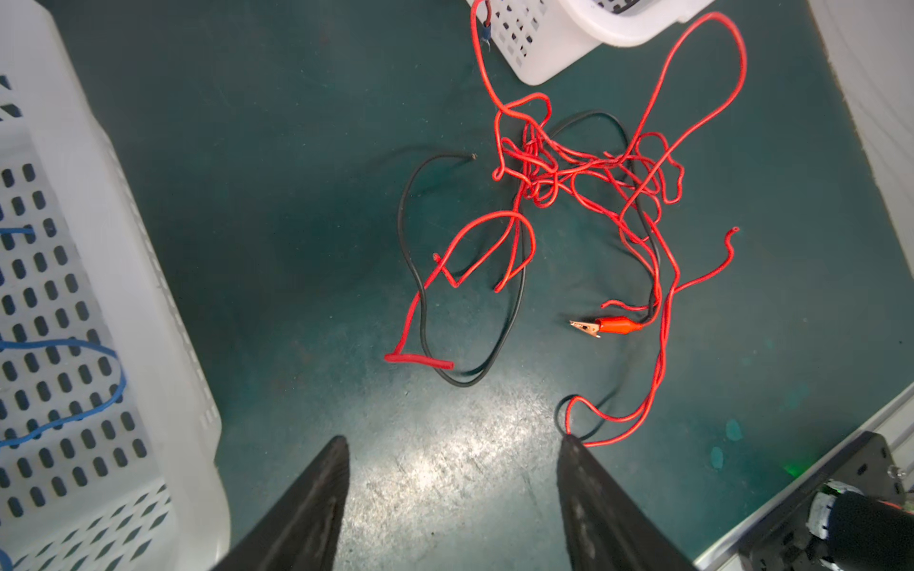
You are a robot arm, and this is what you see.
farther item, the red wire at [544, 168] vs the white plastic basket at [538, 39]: The red wire
